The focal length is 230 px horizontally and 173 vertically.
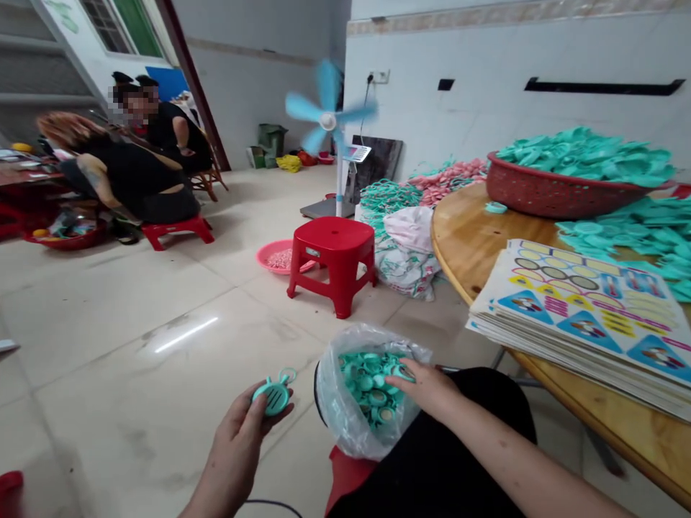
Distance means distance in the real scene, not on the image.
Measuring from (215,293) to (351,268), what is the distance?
32.32 inches

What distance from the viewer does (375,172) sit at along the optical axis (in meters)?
1.926

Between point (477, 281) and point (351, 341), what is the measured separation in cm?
43.6

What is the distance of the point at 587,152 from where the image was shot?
0.492 m

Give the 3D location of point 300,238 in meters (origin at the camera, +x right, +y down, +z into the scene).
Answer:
(-0.180, -0.107, 0.902)

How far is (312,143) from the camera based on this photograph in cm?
113.4

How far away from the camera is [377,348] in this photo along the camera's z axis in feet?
2.190

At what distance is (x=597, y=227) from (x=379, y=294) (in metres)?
0.931

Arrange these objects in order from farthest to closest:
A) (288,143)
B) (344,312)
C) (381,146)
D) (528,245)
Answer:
(288,143)
(381,146)
(344,312)
(528,245)

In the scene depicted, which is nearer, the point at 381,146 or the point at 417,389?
the point at 417,389

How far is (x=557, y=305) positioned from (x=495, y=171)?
0.513m

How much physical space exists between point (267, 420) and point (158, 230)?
66.30 inches

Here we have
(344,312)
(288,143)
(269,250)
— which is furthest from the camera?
(288,143)

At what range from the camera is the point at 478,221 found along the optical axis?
547 mm

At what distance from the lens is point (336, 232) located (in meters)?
0.928

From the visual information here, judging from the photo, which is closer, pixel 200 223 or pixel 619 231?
pixel 619 231

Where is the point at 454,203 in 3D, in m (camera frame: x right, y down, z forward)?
(0.305, -0.205, 0.635)

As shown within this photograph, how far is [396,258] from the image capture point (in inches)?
47.66

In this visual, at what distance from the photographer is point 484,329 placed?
271 mm

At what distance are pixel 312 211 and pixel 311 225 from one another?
1.160 metres

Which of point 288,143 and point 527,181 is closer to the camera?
point 527,181

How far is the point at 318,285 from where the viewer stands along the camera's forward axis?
977mm

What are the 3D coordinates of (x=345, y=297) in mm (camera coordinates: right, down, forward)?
(-1, 228, 1003)
